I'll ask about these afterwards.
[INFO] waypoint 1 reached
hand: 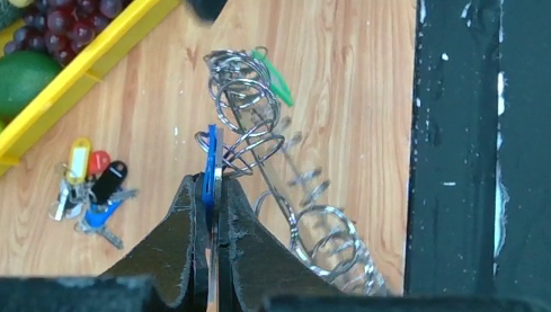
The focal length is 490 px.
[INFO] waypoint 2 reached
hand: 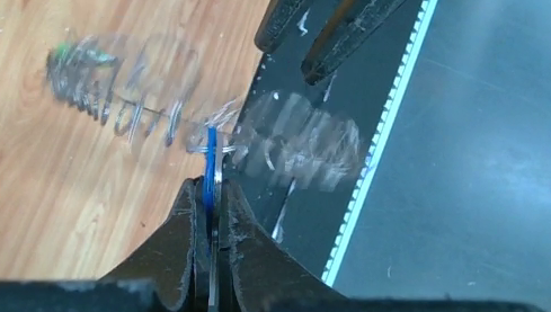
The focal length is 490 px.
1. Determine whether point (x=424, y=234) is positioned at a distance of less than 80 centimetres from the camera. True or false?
True
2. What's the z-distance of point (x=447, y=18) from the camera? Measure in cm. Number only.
46.2
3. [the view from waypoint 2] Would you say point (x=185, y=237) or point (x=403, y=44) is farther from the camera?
point (x=403, y=44)
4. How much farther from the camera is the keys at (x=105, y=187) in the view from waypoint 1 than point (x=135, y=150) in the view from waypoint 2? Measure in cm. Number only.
6.1
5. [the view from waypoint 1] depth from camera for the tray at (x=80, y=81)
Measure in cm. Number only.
45.0
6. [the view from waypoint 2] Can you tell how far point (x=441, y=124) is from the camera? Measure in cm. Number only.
46.5
